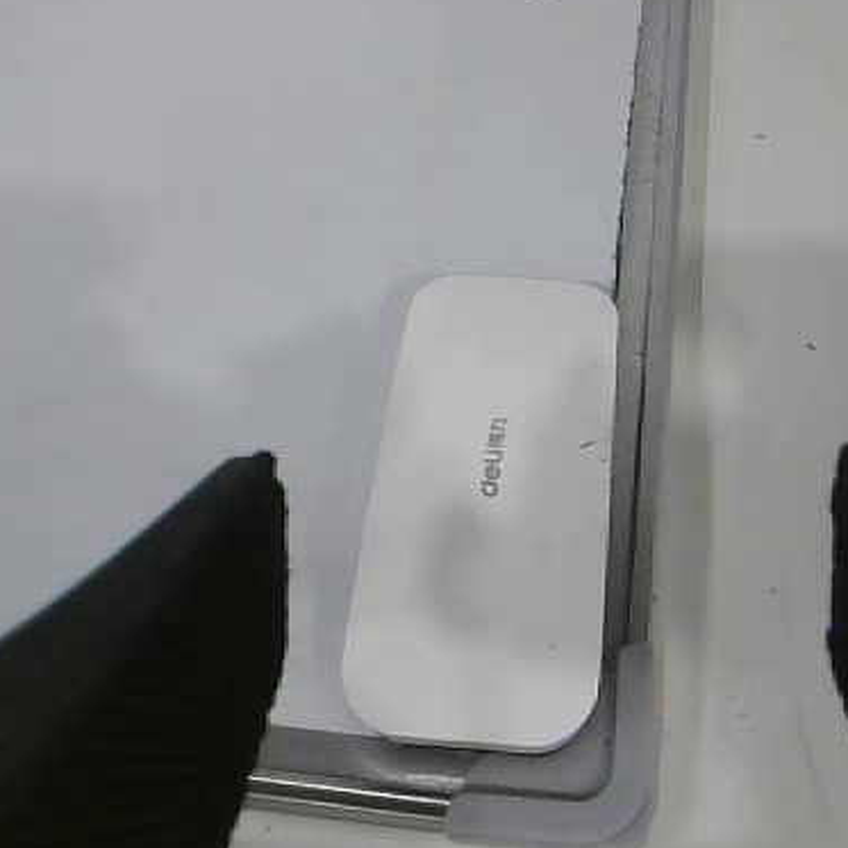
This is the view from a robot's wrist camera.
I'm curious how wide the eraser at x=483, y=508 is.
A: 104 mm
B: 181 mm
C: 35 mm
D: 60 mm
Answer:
D
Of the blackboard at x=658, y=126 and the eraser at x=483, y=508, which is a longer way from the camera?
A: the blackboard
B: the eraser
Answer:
A
